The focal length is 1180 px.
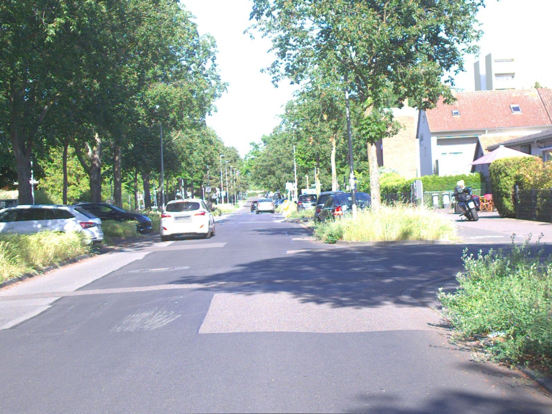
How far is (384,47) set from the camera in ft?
115

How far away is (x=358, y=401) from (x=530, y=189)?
34.3 meters

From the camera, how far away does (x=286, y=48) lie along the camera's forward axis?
36558mm

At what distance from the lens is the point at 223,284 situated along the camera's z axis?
19594 mm

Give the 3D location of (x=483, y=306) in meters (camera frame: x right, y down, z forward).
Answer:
(2.15, 1.03, 12.30)

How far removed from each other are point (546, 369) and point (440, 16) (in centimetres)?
2490

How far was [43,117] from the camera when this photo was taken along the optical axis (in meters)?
40.4

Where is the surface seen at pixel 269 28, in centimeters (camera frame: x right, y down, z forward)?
(-18, -504, 3352)

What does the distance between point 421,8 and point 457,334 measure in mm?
21448

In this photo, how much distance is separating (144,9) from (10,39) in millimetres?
11171

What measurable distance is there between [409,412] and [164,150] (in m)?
66.7

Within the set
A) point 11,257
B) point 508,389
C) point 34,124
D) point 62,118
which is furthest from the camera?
point 62,118

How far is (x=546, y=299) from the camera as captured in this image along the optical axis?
10.4 meters

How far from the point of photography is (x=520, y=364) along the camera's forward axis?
9924 millimetres

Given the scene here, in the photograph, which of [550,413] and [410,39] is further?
[410,39]

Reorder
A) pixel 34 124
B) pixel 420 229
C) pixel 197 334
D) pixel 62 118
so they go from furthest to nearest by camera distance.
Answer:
pixel 62 118 → pixel 34 124 → pixel 420 229 → pixel 197 334

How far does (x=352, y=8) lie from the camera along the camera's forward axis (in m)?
32.6

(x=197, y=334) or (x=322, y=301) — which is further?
(x=322, y=301)

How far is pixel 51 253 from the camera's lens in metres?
27.2

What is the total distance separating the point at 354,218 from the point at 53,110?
40.1ft

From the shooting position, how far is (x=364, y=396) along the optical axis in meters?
8.88

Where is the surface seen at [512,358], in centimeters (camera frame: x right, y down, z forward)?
(202, 129, 1015)
